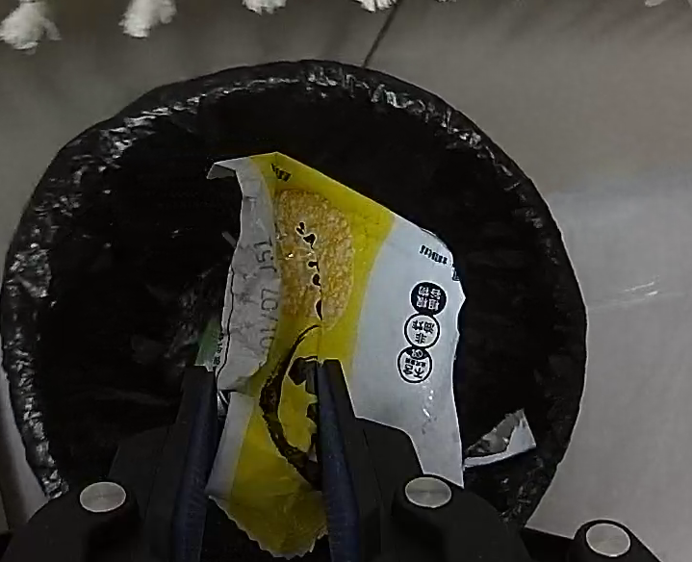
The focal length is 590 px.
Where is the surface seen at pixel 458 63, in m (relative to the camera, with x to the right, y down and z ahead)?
(0.065, -0.119, 0.309)

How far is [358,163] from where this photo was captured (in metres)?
0.339

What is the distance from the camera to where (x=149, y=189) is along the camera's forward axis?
11.18 inches

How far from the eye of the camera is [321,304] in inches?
5.38

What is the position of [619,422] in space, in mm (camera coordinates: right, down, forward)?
(520, 268, 1011)

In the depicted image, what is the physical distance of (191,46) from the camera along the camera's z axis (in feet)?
0.770

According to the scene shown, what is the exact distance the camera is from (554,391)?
0.299 m

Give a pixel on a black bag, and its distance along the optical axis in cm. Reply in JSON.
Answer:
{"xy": [64, 239], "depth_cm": 24.2}

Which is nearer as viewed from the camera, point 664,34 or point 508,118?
point 664,34

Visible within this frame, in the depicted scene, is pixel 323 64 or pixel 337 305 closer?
pixel 337 305

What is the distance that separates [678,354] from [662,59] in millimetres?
897

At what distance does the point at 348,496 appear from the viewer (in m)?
0.085

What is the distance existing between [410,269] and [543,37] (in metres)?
0.206

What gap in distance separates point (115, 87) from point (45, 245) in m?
0.081

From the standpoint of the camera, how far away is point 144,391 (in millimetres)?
373

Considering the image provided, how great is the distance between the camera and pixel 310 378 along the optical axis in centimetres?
12.5

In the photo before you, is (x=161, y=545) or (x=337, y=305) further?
(x=337, y=305)

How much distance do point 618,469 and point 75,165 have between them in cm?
107.8
